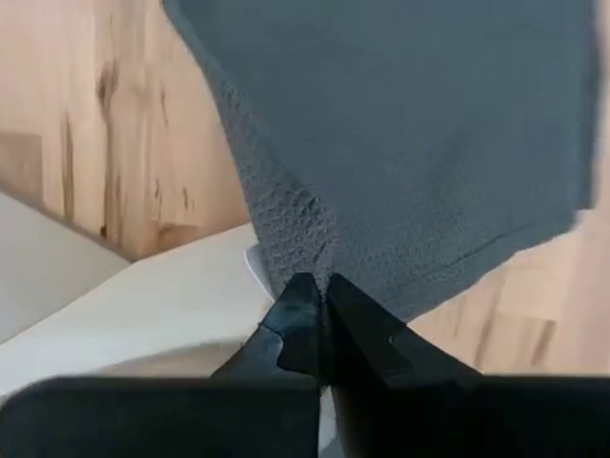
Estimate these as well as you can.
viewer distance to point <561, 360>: 316 mm
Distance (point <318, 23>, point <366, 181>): 105 mm
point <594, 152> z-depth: 280 mm
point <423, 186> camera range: 259 mm
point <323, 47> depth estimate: 259 mm
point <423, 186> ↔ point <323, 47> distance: 107 mm
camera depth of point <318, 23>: 259 mm
